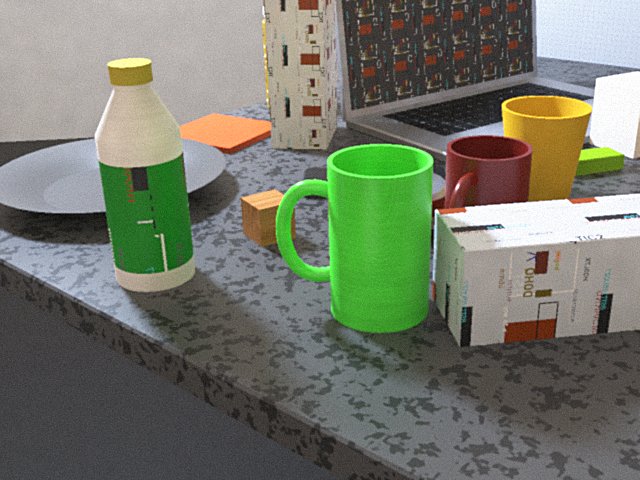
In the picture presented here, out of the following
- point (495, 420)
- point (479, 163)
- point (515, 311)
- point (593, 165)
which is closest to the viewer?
point (495, 420)

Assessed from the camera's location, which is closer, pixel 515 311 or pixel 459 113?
pixel 515 311

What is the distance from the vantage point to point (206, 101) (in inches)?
143.31

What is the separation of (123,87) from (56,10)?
10.408 ft

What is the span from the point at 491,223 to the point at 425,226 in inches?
1.74

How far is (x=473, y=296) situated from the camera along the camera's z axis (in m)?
0.500

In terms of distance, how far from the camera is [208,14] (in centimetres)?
348.4

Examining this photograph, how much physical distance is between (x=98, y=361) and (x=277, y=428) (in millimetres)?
1554

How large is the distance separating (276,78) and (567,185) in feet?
1.109

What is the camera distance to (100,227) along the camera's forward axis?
714 millimetres

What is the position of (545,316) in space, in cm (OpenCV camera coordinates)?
(14.6, 4.9, 51.3)

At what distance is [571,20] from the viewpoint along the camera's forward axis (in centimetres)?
127.9

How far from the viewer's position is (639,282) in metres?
0.512

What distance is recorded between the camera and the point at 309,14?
0.843 m

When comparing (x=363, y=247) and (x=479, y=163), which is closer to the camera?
(x=363, y=247)

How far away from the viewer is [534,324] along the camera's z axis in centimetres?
51.4

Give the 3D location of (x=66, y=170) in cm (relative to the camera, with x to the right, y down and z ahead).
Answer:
(-26.8, -7.4, 84.0)
